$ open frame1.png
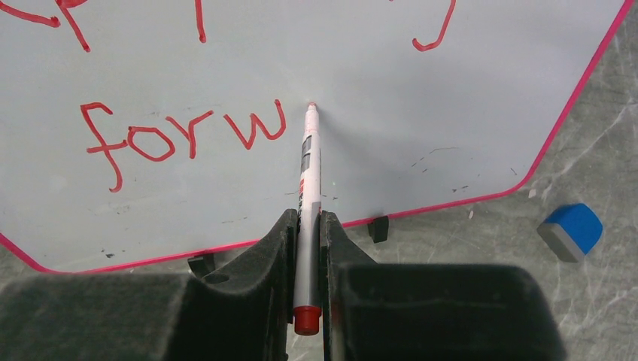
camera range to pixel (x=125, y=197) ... 21.8 cm
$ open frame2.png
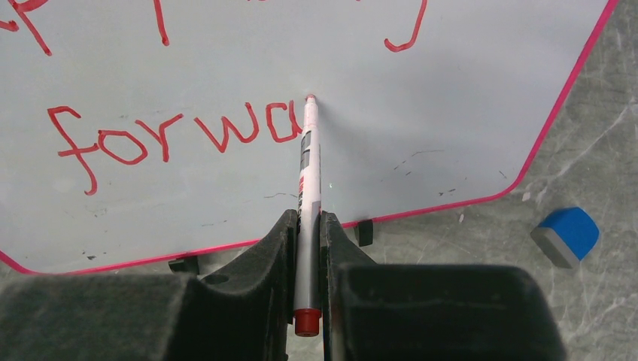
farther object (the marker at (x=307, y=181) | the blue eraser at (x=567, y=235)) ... the blue eraser
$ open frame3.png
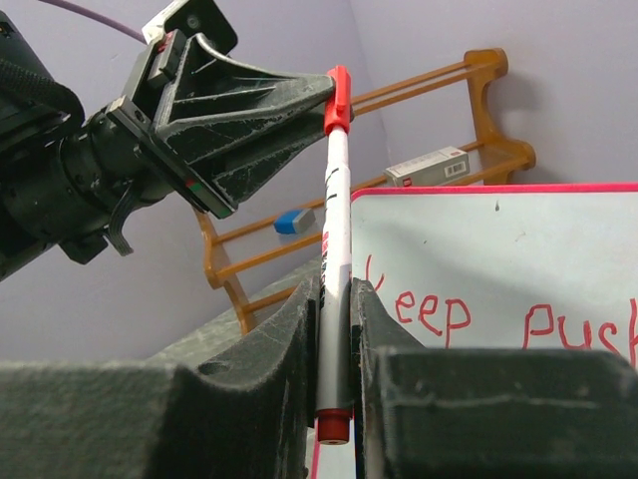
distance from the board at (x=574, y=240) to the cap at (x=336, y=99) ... 18.3 cm
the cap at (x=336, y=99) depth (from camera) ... 19.0 cm
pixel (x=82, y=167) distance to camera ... 24.6 cm
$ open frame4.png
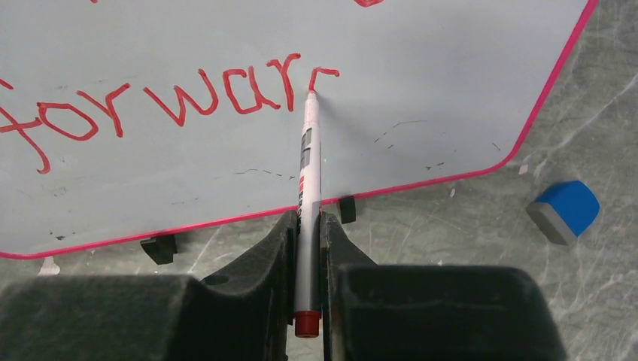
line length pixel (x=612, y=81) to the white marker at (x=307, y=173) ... 35.8 cm
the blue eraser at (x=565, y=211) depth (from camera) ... 29.0 cm
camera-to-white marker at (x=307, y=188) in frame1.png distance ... 15.0 cm
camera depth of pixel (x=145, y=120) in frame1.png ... 18.3 cm
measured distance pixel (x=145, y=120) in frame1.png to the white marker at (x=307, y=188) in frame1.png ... 10.5 cm
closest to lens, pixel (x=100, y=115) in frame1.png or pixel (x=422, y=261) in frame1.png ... pixel (x=100, y=115) in frame1.png
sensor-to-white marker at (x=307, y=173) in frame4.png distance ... 15.0 cm
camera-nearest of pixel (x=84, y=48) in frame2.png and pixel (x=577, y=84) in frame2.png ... pixel (x=84, y=48) in frame2.png
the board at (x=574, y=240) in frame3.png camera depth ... 26.3 cm
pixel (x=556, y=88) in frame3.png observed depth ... 57.8 cm
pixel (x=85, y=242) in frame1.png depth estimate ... 23.8 cm
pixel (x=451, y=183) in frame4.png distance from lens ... 30.5 cm
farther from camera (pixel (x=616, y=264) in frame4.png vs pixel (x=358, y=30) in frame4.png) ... pixel (x=616, y=264) in frame4.png
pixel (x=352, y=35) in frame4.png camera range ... 16.1 cm
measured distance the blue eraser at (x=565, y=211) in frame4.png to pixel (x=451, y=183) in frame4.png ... 10.1 cm
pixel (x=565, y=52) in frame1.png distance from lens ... 20.7 cm
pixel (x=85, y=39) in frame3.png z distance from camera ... 65.8 cm
